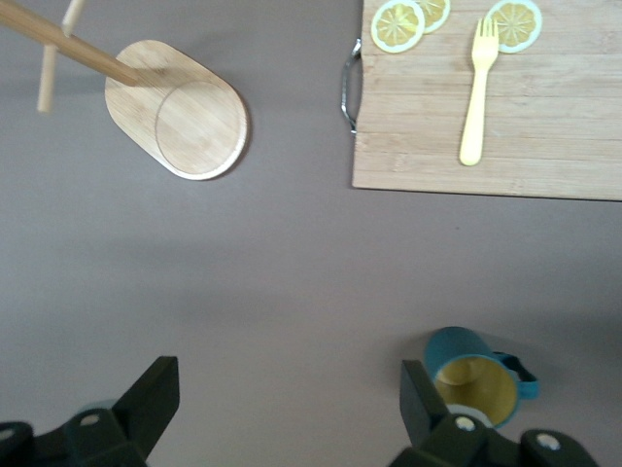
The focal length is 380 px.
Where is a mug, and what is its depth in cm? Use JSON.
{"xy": [473, 377], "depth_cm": 45.4}
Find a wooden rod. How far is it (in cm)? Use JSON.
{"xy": [31, 24], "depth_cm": 34.8}
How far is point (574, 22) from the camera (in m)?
0.399
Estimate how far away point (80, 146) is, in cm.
53.4
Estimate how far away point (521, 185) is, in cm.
42.1
